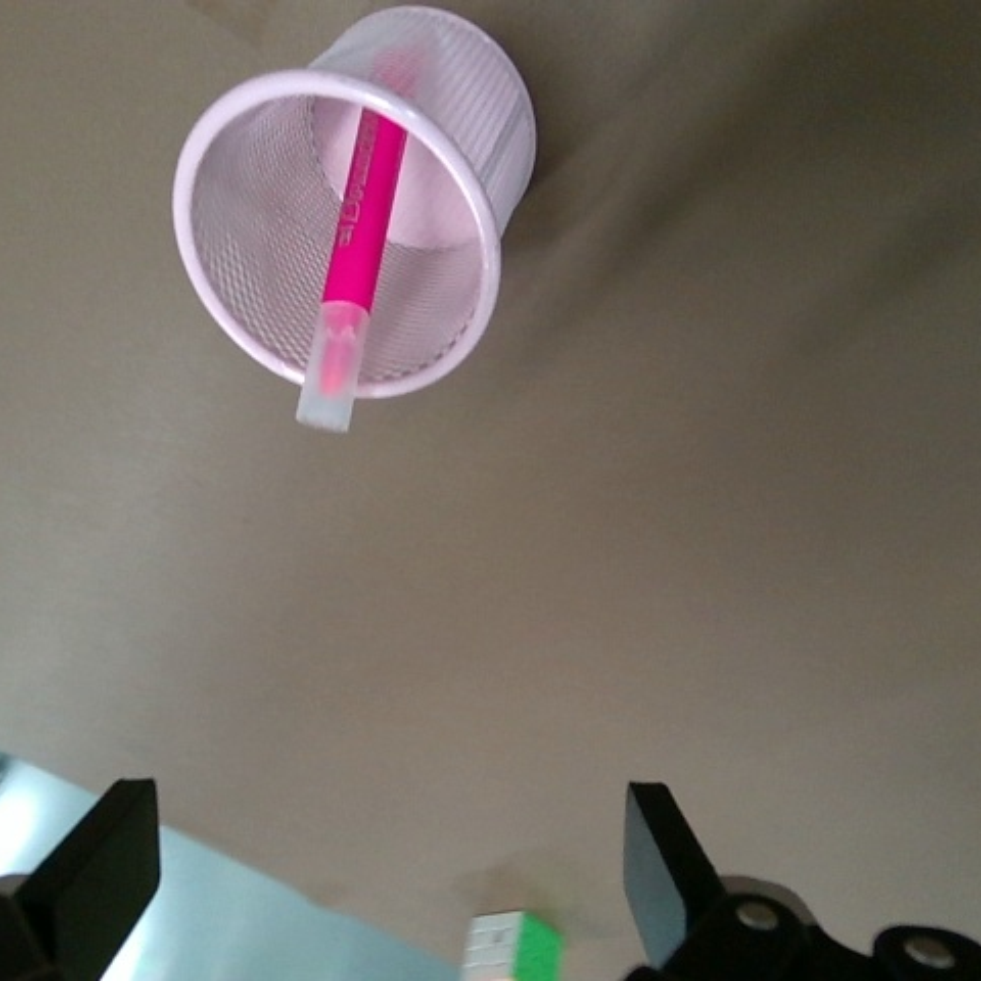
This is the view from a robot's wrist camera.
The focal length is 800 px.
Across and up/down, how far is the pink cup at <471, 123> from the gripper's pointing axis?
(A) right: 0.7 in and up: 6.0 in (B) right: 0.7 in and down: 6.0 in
(A)
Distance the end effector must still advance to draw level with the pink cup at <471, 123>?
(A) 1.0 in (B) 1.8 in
(B)
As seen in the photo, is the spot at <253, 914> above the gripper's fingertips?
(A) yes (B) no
(B)
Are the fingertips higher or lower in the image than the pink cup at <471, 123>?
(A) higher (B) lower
(B)
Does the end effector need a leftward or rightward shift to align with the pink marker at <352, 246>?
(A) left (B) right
(A)
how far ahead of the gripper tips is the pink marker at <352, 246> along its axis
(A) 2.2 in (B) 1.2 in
(A)
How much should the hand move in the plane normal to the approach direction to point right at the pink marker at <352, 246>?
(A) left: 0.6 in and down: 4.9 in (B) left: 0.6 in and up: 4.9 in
(B)
